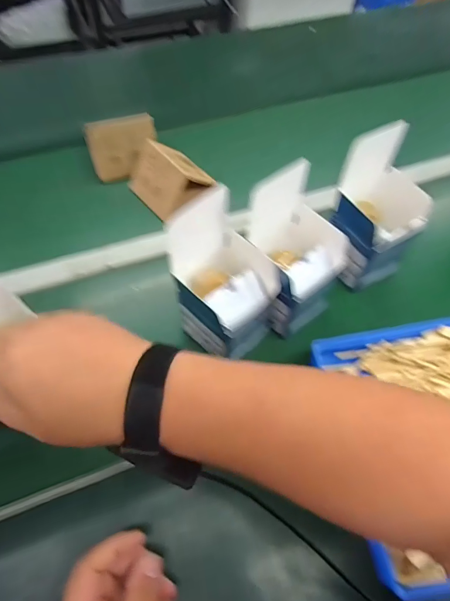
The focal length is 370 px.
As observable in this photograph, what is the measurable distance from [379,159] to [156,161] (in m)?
0.31

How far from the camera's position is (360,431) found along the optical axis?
21.5 cm

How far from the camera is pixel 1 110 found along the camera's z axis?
3.473 feet

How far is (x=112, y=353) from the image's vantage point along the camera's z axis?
0.772 ft

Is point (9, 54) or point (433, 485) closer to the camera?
point (433, 485)

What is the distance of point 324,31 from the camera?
3.014 ft

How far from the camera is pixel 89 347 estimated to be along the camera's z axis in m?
0.23

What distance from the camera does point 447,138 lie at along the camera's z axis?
1.09 meters

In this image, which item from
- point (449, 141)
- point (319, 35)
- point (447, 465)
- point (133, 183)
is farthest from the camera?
point (449, 141)

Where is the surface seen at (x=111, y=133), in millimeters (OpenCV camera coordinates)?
(-177, -259, 575)

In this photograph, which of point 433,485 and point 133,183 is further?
point 133,183

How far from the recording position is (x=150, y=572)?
28.9cm

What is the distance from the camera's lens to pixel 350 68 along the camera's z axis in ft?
3.21

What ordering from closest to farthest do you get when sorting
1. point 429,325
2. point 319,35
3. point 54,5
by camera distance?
1. point 429,325
2. point 319,35
3. point 54,5

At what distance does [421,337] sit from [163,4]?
77.72 inches

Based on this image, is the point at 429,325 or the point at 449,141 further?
the point at 449,141

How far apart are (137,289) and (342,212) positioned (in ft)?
1.02

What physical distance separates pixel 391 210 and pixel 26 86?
111.2 centimetres

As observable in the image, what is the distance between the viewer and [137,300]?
1.870 ft

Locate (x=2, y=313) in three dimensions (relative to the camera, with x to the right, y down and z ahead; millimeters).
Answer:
(-251, 15, 417)

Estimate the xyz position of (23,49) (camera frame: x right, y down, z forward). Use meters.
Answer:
(-1.068, -1.332, 1.964)

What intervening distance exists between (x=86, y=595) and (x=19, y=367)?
0.18m

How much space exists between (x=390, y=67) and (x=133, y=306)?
3.098 feet
